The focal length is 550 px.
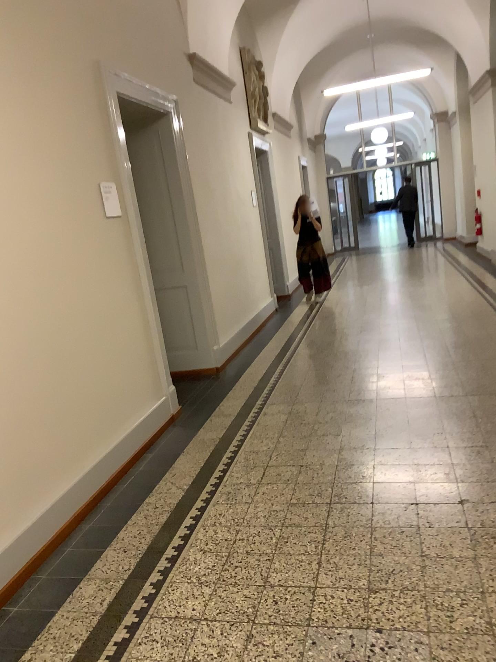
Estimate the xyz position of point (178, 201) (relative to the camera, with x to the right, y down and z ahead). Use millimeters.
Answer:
(-630, -1132, 4898)

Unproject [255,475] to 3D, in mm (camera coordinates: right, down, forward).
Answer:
(38, 816, 3064)

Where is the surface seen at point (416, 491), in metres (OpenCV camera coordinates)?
(0.81, 0.78, 2.66)

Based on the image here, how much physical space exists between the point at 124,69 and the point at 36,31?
1021 mm

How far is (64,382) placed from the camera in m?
2.91

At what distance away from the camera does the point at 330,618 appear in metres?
1.93

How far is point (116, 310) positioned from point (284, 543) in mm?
1852

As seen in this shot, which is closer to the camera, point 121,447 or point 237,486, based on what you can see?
point 237,486

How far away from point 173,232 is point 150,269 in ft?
1.27

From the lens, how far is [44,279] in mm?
2811

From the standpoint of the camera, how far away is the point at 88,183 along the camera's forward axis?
333 centimetres

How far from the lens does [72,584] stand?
2.33 m

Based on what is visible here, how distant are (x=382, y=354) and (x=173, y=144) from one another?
2.62 m

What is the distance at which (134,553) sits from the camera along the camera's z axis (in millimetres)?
2482

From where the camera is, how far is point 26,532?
2484mm

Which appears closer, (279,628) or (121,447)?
(279,628)

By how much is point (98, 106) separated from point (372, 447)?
2.73 m

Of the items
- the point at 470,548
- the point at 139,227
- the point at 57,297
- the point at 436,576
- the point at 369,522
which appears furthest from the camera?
the point at 139,227

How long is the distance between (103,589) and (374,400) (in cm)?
230

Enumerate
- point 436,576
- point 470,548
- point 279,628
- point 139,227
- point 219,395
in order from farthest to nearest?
1. point 219,395
2. point 139,227
3. point 470,548
4. point 436,576
5. point 279,628

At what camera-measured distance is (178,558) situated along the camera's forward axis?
7.87 feet

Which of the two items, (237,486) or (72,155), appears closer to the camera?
(237,486)

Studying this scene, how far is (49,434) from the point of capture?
275 cm
